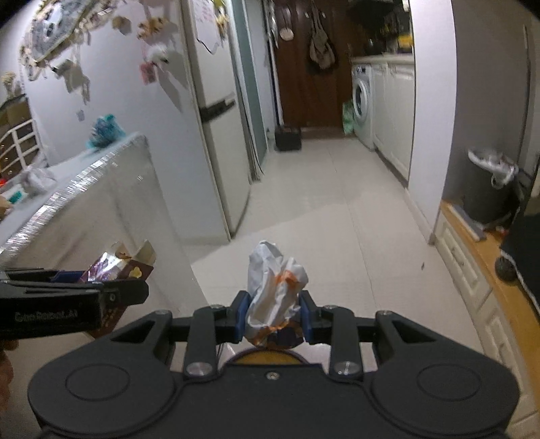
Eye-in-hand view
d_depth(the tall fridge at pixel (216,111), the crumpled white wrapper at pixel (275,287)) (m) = 0.95
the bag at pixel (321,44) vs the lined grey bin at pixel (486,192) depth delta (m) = 1.52
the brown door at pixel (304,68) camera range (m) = 2.46
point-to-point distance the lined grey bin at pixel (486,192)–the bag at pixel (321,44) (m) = 2.55
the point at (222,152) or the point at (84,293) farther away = point at (222,152)
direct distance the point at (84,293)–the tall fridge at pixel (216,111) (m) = 1.17
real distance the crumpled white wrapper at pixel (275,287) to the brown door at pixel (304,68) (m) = 3.06
